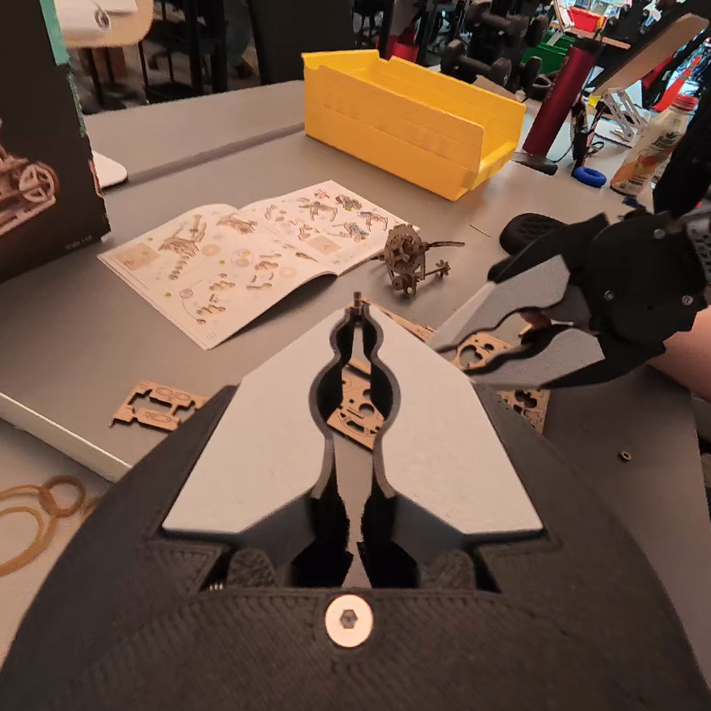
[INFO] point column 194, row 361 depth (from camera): 0.278 meters
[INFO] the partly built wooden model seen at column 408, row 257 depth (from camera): 0.356 meters
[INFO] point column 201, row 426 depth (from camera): 0.086 meters
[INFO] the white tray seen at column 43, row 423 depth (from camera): 0.197 meters
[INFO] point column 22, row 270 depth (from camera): 0.298 meters
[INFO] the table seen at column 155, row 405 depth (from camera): 0.250 meters
